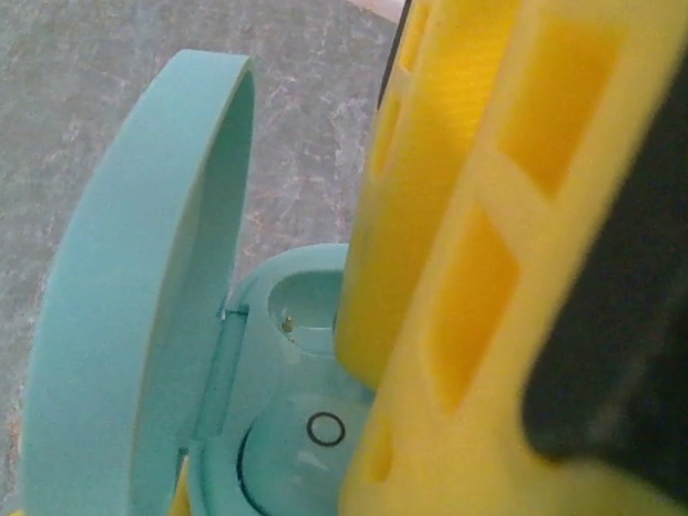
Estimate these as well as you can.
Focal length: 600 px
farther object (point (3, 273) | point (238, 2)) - Point (238, 2)
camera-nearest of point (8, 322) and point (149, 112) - Point (149, 112)
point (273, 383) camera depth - 0.08 m
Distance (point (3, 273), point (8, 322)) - 0.04 m
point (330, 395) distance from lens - 0.08 m
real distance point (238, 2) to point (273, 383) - 0.65 m
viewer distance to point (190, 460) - 0.07 m
